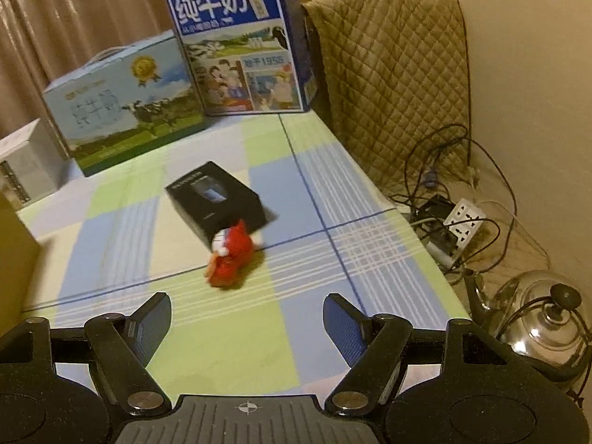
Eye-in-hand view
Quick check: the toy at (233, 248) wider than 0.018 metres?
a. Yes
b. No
a
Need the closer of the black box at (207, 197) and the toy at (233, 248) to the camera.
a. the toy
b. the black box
a
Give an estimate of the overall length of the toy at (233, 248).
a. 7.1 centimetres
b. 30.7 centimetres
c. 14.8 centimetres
a
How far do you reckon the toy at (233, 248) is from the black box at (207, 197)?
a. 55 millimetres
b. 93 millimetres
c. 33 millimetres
b
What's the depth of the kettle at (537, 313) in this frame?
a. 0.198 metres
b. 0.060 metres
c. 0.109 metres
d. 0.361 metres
d
